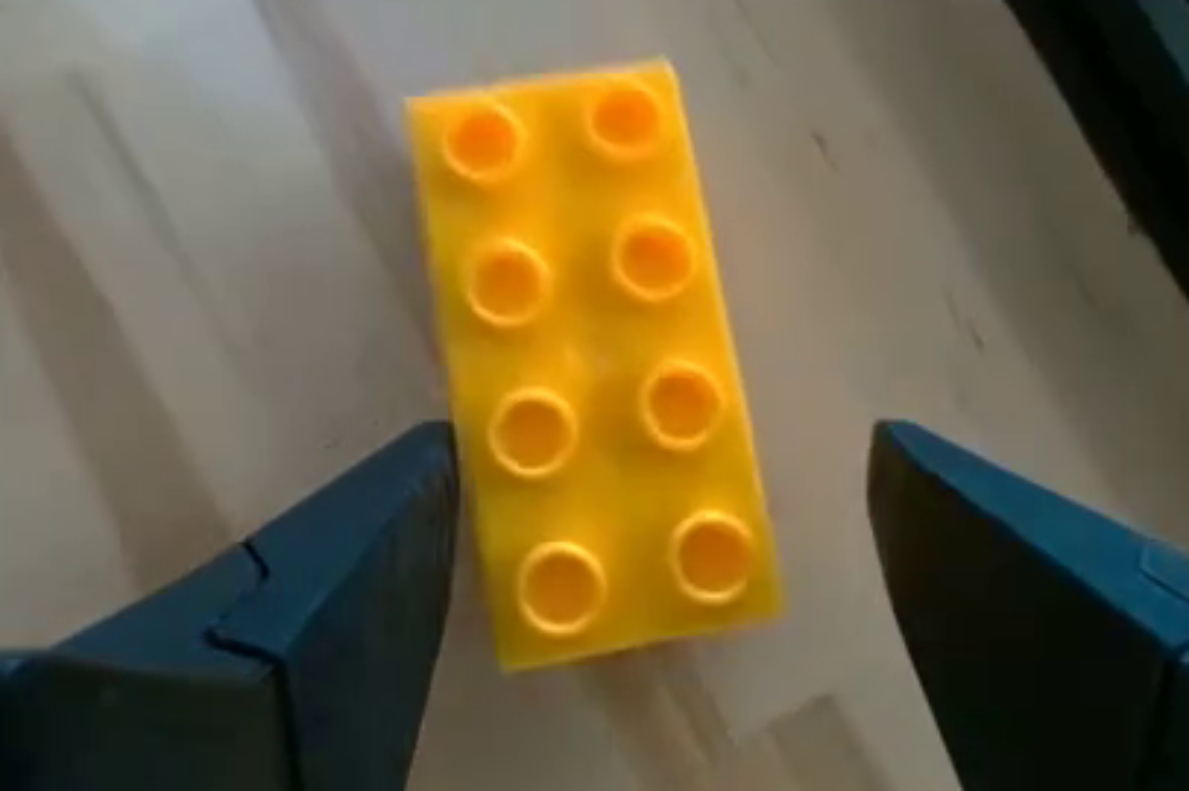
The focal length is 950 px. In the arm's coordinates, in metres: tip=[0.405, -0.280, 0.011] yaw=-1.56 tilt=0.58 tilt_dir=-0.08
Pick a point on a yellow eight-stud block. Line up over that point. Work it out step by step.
Yellow eight-stud block: pixel (595, 355)
Going straight down, the gripper lands at: (674, 460)
Error right in the picture ~ -0.010 m
Error up in the picture ~ 0.011 m
Picture right, in the arm's axes = (cos(yaw), sin(yaw)) = (cos(-1.56), sin(-1.56)) = (0.011, -1.000)
Picture up, in the arm's axes = (-sin(yaw), cos(yaw)) = (1.000, 0.011)
Move = error right * picture right + error up * picture up = -0.010 * (0.011, -1.000) + 0.011 * (1.000, 0.011) = (0.011, 0.010) m
New position = tip + move = (0.405, -0.280) + (0.011, 0.010) = (0.416, -0.270) m
Distance to move = sqrt(0.011**2 + 0.010**2) = 0.015 m
Lined up before moving (within 0.02 m)? 0.015 < 0.02, so yes
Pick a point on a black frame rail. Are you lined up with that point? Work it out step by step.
Black frame rail: pixel (1178, 33)
Going straight down, the gripper lands at: (674, 460)
Error right in the picture ~ 0.070 m
Error up in the picture ~ 0.056 m
Picture right, in the arm's axes = (cos(yaw), sin(yaw)) = (cos(-1.56), sin(-1.56)) = (0.011, -1.000)
Picture up, in the arm's axes = (-sin(yaw), cos(yaw)) = (1.000, 0.011)
Move = error right * picture right + error up * picture up = 0.070 * (0.011, -1.000) + 0.056 * (1.000, 0.011) = (0.057, -0.069) m
New position = tip + move = (0.405, -0.280) + (0.057, -0.069) = (0.462, -0.349) m
Distance to move = sqrt(0.057**2 + (-0.069)**2) = 0.089 m
Lined up (within 0.02 m)? 0.089 >= 0.02, so no
